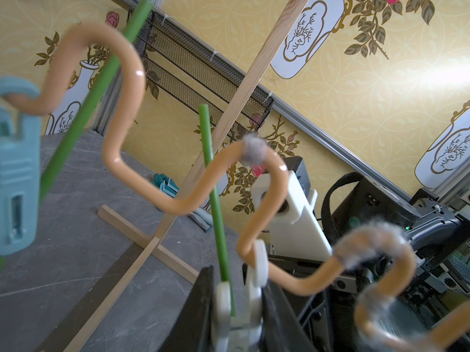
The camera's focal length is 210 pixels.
In the left-right direction, the white clothespin @ 225,306 is displaced from the claw by 0.3 centimetres to the left.
